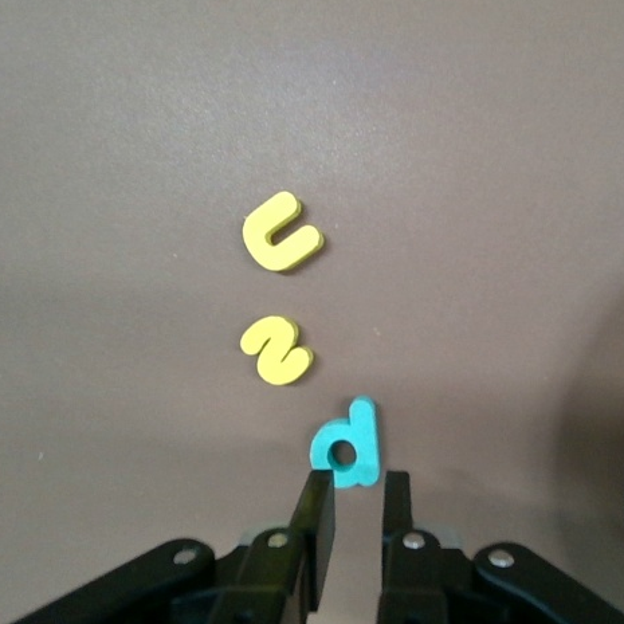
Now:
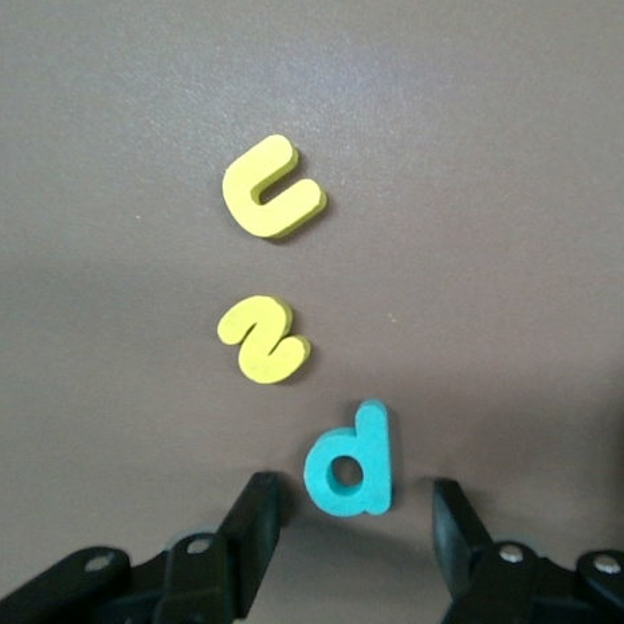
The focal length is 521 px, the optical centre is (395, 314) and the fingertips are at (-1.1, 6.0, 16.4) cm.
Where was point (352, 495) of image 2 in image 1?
[347, 471]
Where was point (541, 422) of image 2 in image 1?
[493, 412]
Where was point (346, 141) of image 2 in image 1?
[338, 194]
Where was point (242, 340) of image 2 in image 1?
[259, 351]
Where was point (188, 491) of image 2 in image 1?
[218, 472]
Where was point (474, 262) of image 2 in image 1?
[440, 286]
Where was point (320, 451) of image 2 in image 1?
[322, 437]
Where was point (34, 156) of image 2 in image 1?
[91, 208]
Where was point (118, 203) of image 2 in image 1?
[159, 244]
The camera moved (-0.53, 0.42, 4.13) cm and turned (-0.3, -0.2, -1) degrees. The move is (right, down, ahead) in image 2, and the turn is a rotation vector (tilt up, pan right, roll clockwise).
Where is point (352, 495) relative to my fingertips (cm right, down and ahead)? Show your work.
In image 1: (347, 471)
Lens distortion: small
With the camera's turn undone = (347, 471) rotated by (0.3, 0.2, 1) degrees = (346, 467)
Disparity in y = 467 - 495 = -28 px
Pixels from centre = 467 - 314 = 153 px
Depth = (focal length * move down - pixels from centre * move ahead) / disparity = (521 * 0.42 - 153 * 4.13) / (-28) = (218.82 - 631.89) / (-28) = -413.07 / (-28) = 14.8 cm
Right of the camera = (x - centre x) * depth / focal length = (352 - 395) * 14.8 / 521 = -1.2 cm
Down from the camera = (y - centre y) * depth / focal length = (495 - 314) * 14.8 / 521 = 5.1 cm
From the fingertips = (right, down, depth) - fingertips = (-1.2, 5.1, 14.8) - (-1.1, 6.0, 16.4) = (-0.1, -0.9, -1.6) cm
Would the fingertips close on that exact spot? maybe
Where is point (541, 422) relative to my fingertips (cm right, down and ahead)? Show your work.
In image 1: (493, 412)
Lens distortion: small
With the camera's turn undone = (493, 412) rotated by (0.3, 0.2, 1) degrees = (493, 411)
Disparity in x = 493 - 541 = -48 px
Pixels from centre = 493 - 395 = 98 px
Depth = (focal length * move right - pixels from centre * move ahead) / disparity = (521 * (-0.53) - 98 * 4.13) / (-48) = (-276.13 - 404.74) / (-48) = -680.87 / (-48) = 14.2 cm
Right of the camera = (x - centre x) * depth / focal length = (541 - 395) * 14.2 / 521 = 4.0 cm
Down from the camera = (y - centre y) * depth / focal length = (422 - 314) * 14.2 / 521 = 2.9 cm
From the fingertips = (right, down, depth) - fingertips = (4.0, 2.9, 14.2) - (-1.1, 6.0, 16.4) = (5.1, -3.1, -2.2) cm
Would the fingertips close on that exact spot? no
